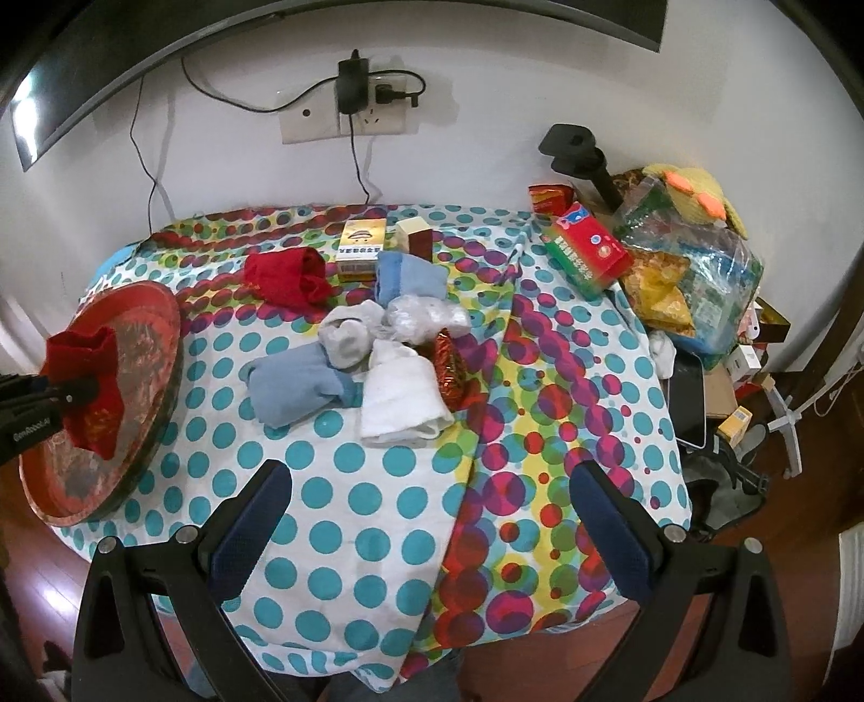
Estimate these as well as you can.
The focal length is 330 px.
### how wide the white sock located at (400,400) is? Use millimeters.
58

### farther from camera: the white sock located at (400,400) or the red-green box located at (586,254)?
red-green box

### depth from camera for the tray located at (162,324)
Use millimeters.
308

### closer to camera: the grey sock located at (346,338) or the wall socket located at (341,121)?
grey sock

